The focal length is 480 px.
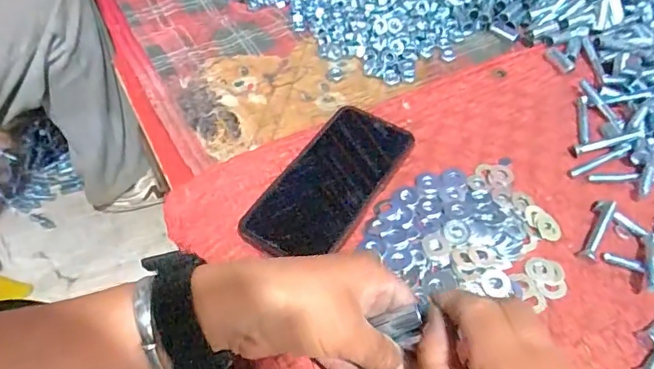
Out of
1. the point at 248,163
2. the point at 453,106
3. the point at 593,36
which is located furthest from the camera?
the point at 593,36

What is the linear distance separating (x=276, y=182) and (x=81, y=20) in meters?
0.43

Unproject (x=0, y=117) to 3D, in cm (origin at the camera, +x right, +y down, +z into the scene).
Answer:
(-46.4, -9.5, 68.9)

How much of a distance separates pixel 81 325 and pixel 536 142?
40.3 cm

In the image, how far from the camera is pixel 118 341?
0.804 feet

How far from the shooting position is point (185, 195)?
0.42 meters

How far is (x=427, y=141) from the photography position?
0.45 m

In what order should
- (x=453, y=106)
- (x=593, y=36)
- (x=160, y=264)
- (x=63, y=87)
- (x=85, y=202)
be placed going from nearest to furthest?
(x=160, y=264) < (x=453, y=106) < (x=593, y=36) < (x=63, y=87) < (x=85, y=202)

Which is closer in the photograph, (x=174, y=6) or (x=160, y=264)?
(x=160, y=264)

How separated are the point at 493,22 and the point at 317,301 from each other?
1.429 ft

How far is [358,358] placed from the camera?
266 mm

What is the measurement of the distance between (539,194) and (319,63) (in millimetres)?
258

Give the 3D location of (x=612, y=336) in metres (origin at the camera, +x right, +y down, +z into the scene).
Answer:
(0.203, 0.108, 0.345)

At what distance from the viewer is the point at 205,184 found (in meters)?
0.42

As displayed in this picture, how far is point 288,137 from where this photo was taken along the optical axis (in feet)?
1.49

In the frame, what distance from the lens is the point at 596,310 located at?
1.175 ft

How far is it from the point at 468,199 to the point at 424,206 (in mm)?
38

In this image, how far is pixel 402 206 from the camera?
1.335 feet

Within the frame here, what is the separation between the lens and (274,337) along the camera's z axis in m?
0.25

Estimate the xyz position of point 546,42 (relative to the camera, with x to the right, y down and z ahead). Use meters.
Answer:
(0.237, -0.153, 0.523)

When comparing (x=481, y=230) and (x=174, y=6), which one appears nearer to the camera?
(x=481, y=230)

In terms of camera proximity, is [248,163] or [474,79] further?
[474,79]

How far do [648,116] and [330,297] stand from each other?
38.4 centimetres
